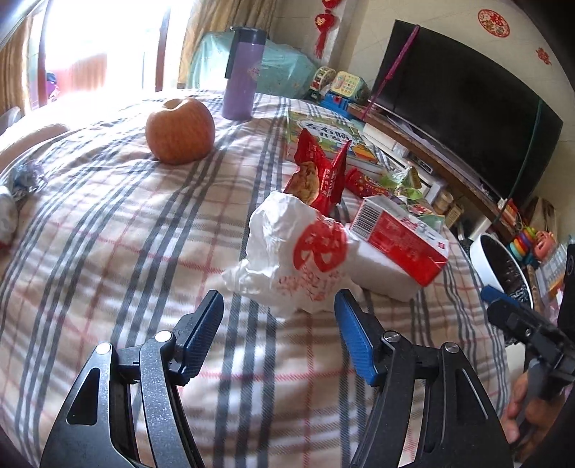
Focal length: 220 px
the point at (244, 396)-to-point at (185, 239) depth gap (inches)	2.6
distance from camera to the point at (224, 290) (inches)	6.0
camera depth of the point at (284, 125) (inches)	15.1
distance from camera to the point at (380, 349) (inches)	2.7
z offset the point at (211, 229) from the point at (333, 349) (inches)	1.9
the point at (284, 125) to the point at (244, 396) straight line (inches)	16.3
